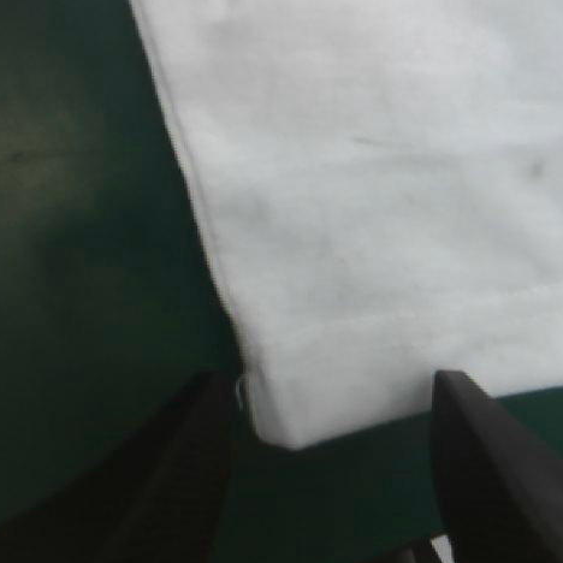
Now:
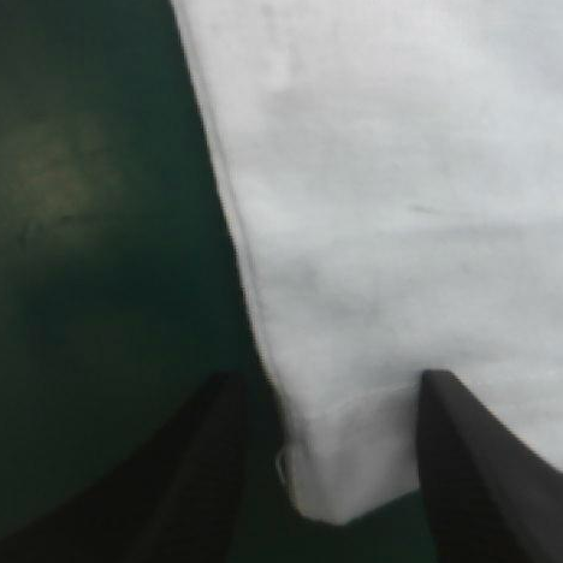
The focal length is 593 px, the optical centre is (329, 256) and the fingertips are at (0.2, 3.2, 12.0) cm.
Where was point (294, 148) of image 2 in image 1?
[237, 82]
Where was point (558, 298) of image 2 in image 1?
[498, 226]
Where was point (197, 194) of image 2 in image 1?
[146, 127]
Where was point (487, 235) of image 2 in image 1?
[428, 165]
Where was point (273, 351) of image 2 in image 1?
[228, 281]
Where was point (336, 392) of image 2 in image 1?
[291, 322]
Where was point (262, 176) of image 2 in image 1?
[207, 108]
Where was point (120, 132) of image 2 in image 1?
[68, 68]
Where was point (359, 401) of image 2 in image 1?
[314, 331]
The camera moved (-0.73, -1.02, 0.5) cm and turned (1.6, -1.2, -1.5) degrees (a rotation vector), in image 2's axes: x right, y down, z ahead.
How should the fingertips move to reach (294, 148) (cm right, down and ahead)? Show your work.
Match in image 1: (237, 82)
Lens distortion: small
With the camera's turn undone = (237, 82) rotated by (-1.6, 1.2, 1.5) degrees = (255, 98)
Disparity in y = 98 - 148 = -50 px
Pixels from centre = 98 - 256 = -158 px
Depth = (focal length · move down - pixels from centre · move ahead) / disparity = (593 · (-1.02) - (-158) · 0.5) / (-50) = (-604.86 - (-79)) / (-50) = -525.86 / (-50) = 10.5 cm
Right of the camera = (x - centre x) · depth / focal length = (294 - 329) · 10.5 / 593 = -0.6 cm
Down from the camera = (y - centre y) · depth / focal length = (148 - 256) · 10.5 / 593 = -1.9 cm
Offset = (right, down, depth) - fingertips = (-0.6, -1.9, 10.5) - (0.2, 3.2, 12.0) = (-0.8, -5.1, -1.5) cm
Between the fingers? no
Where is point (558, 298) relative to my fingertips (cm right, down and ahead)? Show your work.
Match in image 1: (498, 226)
Lens distortion: small
With the camera's turn undone = (498, 226) rotated by (-1.6, 1.2, 1.5) degrees = (512, 247)
Disparity in y = 247 - 298 = -51 px
Pixels from centre = 247 - 256 = -9 px
Depth = (focal length · move down - pixels from centre · move ahead) / disparity = (593 · (-1.02) - (-9) · 0.5) / (-51) = (-604.86 - (-4.5)) / (-51) = -600.36 / (-51) = 11.8 cm
Right of the camera = (x - centre x) · depth / focal length = (558 - 329) · 11.8 / 593 = 4.6 cm
Down from the camera = (y - centre y) · depth / focal length = (298 - 256) · 11.8 / 593 = 0.8 cm
Offset = (right, down, depth) - fingertips = (4.6, 0.8, 11.8) - (0.2, 3.2, 12.0) = (4.4, -2.4, -0.2) cm
Between the fingers? no
